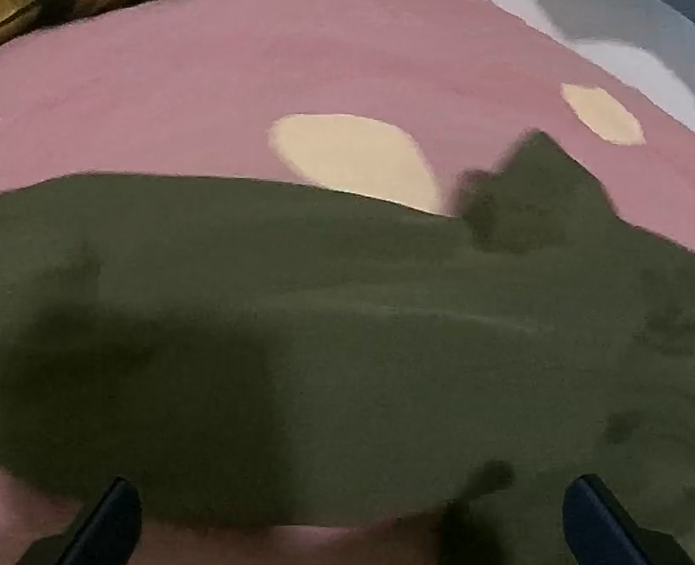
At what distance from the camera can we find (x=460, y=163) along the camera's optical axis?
1.096 feet

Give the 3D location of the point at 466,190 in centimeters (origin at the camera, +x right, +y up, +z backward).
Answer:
(7.2, 5.7, -31.3)

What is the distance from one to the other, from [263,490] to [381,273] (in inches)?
4.37

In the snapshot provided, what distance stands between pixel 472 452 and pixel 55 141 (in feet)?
0.846

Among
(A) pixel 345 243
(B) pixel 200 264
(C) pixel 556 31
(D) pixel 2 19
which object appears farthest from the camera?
(C) pixel 556 31

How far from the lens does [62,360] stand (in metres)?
0.152

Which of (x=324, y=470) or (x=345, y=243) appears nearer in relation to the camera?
(x=324, y=470)

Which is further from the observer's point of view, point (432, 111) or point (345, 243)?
point (432, 111)

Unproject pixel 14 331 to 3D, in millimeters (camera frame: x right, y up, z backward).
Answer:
(-112, -14, -151)

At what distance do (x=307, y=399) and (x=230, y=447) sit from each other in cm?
3.0

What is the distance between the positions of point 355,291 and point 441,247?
0.064 metres

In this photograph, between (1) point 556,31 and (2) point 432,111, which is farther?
(1) point 556,31

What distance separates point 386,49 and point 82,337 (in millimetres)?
372

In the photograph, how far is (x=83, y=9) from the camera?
1.191 feet

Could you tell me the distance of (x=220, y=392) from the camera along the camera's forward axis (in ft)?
0.538

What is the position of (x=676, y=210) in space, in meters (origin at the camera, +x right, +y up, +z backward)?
(0.295, 0.072, -0.402)

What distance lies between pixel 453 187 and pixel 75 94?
0.800 feet

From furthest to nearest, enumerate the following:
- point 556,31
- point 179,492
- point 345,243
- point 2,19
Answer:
point 556,31, point 2,19, point 345,243, point 179,492

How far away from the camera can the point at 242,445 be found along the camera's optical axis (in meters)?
0.154

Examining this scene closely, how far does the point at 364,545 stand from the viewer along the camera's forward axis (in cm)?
15.2

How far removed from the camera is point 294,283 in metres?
0.211

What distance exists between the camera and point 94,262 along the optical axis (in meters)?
0.187

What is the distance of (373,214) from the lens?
0.256 metres
